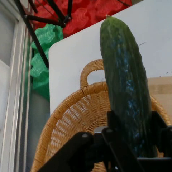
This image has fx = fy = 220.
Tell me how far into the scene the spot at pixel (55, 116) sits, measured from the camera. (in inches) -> Estimated at 18.6 inches.
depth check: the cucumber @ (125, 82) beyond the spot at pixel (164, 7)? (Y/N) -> N.
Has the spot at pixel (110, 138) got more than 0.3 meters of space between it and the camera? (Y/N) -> N.
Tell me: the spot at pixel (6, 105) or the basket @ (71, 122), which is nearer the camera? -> The basket @ (71, 122), it seems.
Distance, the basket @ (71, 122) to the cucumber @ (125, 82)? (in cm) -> Approximately 34.5 centimeters.
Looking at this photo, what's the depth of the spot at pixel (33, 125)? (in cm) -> The spot at pixel (33, 125) sits about 75.5 centimeters away.
